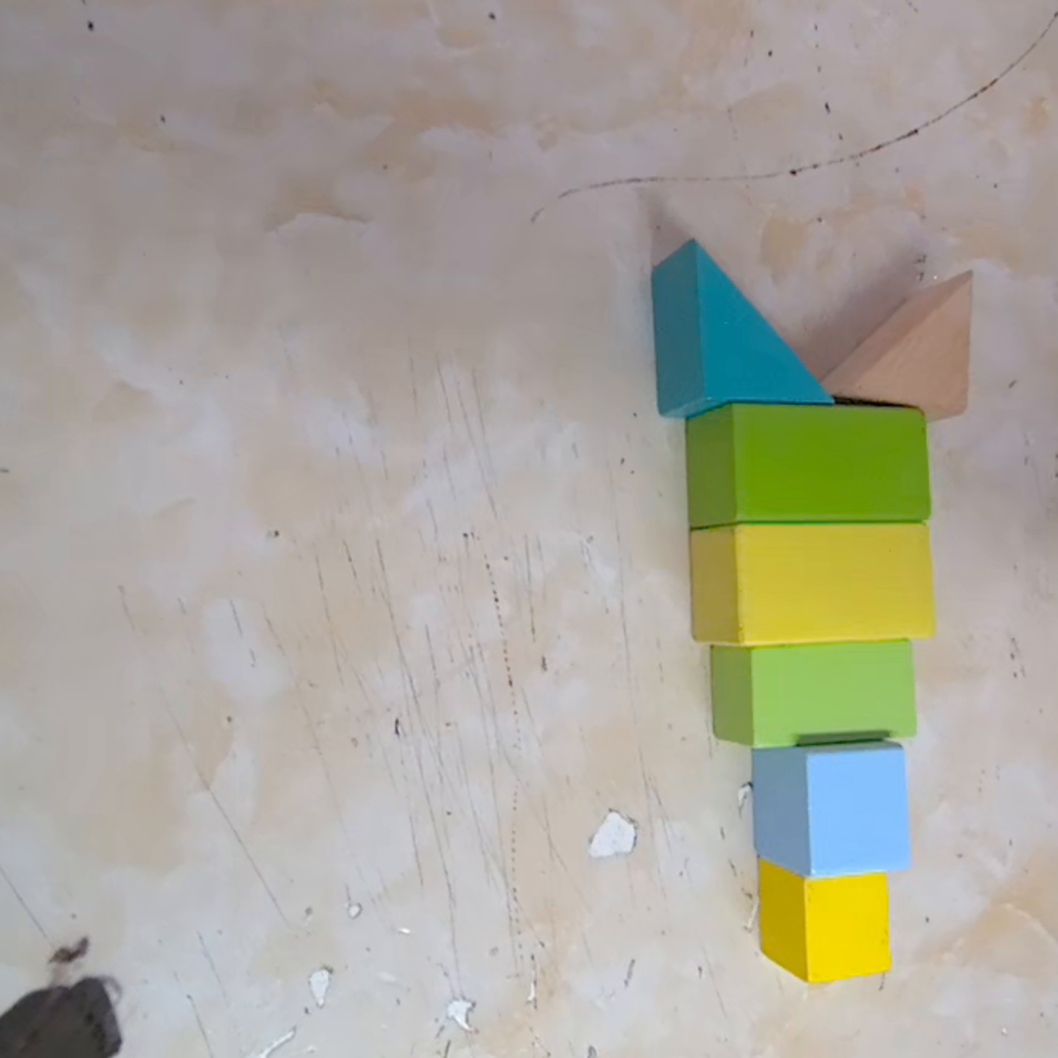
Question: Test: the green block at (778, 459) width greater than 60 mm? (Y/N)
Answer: N

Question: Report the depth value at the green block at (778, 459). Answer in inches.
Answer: About 10.7 in

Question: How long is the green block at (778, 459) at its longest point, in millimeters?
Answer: About 67 mm

